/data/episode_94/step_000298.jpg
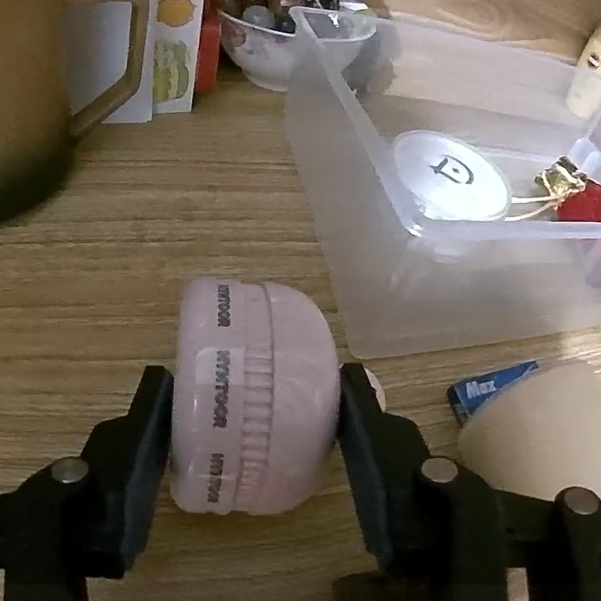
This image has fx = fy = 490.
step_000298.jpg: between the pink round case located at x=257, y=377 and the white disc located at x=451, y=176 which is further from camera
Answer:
white disc
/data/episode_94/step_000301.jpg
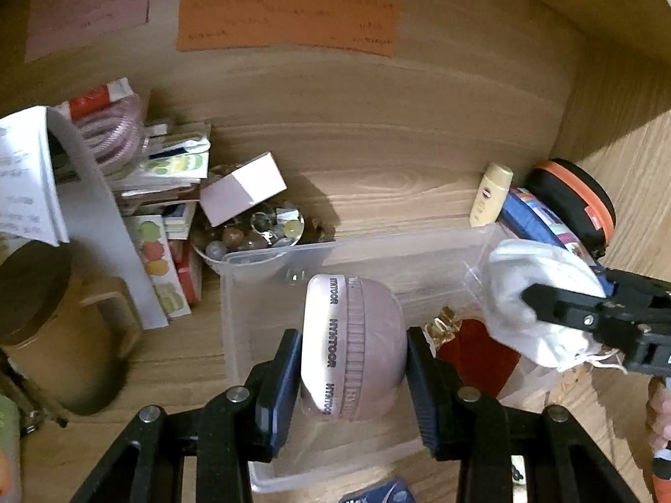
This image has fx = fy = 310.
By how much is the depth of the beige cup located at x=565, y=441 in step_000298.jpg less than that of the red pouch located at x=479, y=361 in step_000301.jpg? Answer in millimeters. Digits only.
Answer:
120
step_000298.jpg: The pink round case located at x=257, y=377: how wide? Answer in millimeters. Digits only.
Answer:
33
